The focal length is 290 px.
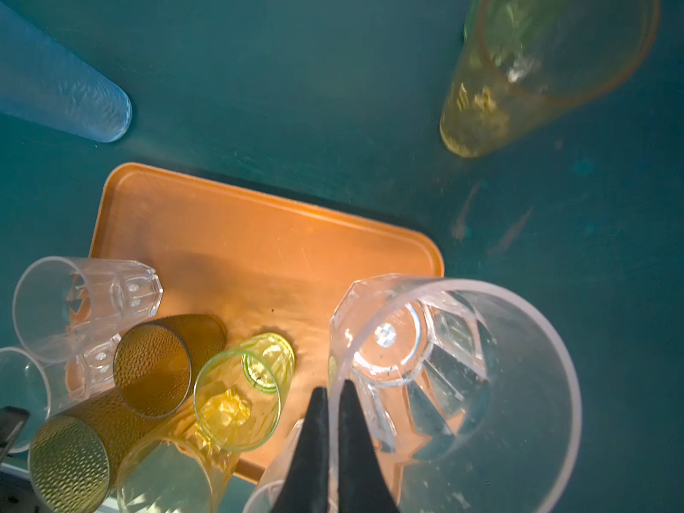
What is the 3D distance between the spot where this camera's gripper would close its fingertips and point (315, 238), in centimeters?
21.1

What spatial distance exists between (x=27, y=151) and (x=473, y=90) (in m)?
0.507

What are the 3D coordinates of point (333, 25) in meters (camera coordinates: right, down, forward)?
(-0.010, -0.230, 0.291)

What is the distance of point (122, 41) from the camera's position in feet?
1.029

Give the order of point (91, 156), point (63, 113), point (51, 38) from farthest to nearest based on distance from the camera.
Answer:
1. point (91, 156)
2. point (63, 113)
3. point (51, 38)

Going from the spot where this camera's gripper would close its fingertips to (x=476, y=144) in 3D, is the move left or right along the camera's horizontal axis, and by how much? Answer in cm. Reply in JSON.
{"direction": "right", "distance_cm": 12.4}

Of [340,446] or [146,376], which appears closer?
[340,446]

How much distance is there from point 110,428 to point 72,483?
4.6cm

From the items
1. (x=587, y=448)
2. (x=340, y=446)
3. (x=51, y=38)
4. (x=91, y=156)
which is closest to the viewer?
(x=340, y=446)

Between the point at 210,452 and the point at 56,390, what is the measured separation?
14.5 centimetres

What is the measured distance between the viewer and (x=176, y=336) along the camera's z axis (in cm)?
23.3

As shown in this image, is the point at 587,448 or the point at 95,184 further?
the point at 95,184

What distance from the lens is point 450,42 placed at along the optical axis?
0.924 feet

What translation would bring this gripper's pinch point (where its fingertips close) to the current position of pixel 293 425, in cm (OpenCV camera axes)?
(-4.4, 11.9, 21.2)

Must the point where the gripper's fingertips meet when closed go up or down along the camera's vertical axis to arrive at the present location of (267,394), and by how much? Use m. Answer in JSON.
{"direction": "down", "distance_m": 0.088}

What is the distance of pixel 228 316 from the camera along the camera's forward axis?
310 mm

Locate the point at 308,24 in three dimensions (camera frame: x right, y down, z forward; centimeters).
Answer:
(-3.7, -23.5, 29.4)

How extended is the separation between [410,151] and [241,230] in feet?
0.632

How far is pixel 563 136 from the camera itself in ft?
0.909

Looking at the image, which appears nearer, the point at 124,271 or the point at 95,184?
the point at 124,271

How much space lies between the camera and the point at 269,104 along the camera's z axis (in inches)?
11.84

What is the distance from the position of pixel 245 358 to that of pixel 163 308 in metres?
0.110

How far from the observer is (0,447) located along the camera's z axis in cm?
14.3

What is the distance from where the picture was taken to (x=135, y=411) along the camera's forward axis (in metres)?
0.237

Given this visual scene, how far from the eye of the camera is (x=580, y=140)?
276mm

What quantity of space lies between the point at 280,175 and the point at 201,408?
214 mm

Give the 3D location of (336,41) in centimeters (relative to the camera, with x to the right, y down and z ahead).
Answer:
(-0.7, -21.4, 29.2)
